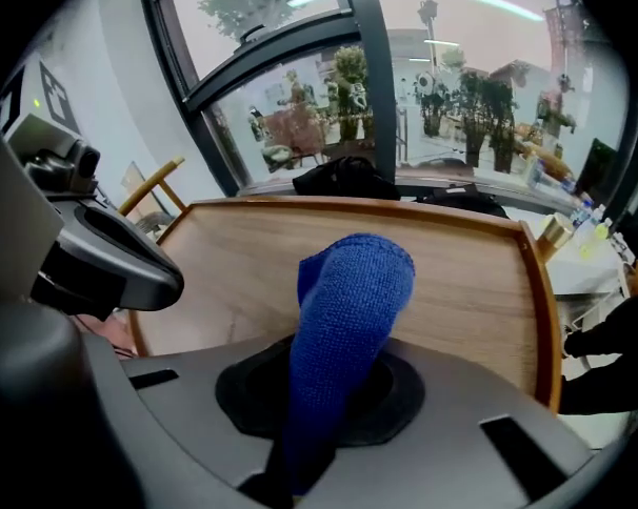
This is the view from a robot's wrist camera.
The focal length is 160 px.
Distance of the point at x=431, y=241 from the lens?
The camera is 12.5 centimetres from the point at x=431, y=241.
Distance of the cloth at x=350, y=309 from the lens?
The camera is 4.4 centimetres from the cloth at x=350, y=309.
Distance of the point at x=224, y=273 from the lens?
The camera is 17.7 centimetres from the point at x=224, y=273.
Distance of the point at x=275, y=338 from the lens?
The camera is 11.6 centimetres from the point at x=275, y=338.
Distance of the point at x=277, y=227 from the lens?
The camera is 19.7 centimetres from the point at x=277, y=227.
